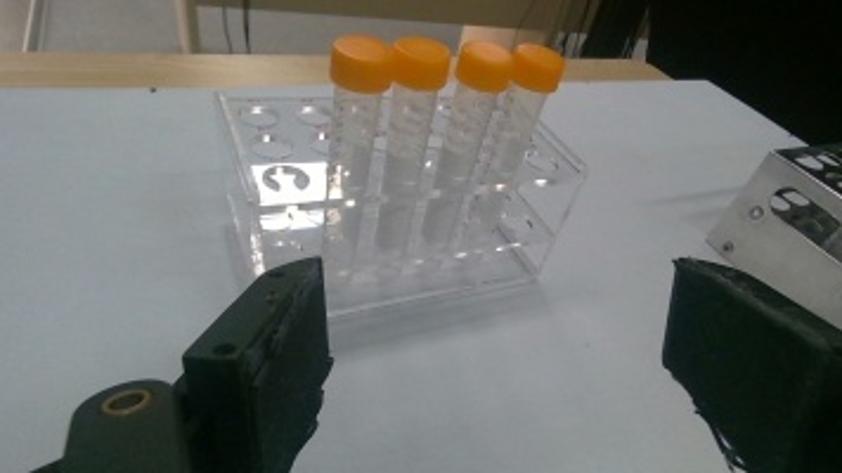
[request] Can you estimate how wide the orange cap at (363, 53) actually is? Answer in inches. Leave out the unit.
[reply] 0.7
